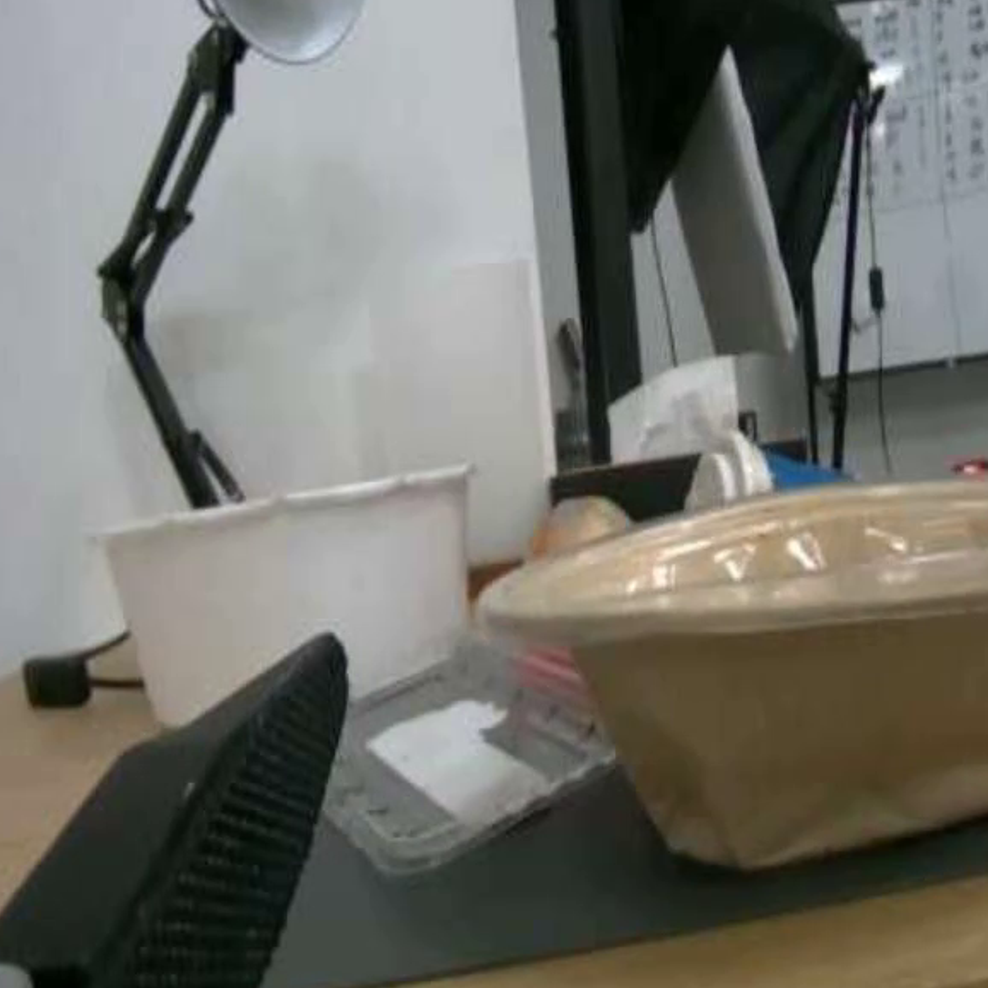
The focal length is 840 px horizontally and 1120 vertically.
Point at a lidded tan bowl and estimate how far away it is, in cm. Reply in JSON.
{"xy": [823, 669], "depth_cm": 19.6}
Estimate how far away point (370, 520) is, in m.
0.441
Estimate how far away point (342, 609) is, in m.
0.451
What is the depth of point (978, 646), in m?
0.201
